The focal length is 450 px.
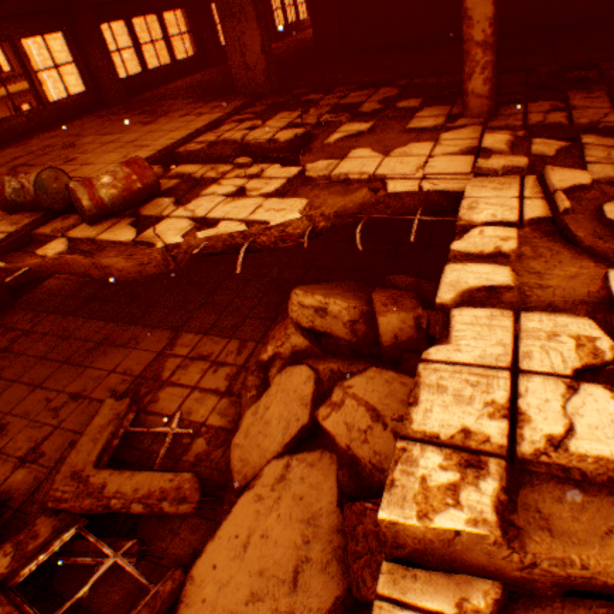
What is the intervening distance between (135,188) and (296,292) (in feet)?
7.68

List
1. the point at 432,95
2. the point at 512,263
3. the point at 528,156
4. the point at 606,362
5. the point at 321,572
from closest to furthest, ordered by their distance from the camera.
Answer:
1. the point at 606,362
2. the point at 512,263
3. the point at 321,572
4. the point at 528,156
5. the point at 432,95

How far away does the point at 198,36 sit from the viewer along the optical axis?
14.7 metres

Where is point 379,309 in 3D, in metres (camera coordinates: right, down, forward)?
(0.94, 0.00, 5.72)

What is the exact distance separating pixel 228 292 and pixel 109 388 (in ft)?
8.91

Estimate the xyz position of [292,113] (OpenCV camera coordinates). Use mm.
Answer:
(-273, -3702, 8270)

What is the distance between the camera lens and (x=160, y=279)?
10.2 metres

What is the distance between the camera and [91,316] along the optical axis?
951 centimetres

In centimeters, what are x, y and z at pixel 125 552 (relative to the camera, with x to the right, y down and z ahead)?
(-190, 255, 530)

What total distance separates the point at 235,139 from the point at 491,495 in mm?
6901

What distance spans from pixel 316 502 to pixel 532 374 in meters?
2.94

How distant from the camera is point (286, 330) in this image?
5.96 metres

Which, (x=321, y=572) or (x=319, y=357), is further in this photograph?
(x=319, y=357)

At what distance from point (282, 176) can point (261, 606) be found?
4.50m

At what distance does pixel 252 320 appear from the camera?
8323 millimetres

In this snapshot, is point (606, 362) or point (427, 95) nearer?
point (606, 362)

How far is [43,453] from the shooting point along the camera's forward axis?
6889 millimetres

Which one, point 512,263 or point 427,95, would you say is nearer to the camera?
point 512,263

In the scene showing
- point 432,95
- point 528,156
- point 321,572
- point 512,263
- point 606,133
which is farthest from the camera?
point 432,95

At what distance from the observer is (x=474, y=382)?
256 cm

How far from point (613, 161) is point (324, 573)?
16.4ft

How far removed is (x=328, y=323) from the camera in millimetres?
6021

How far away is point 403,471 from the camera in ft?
7.44
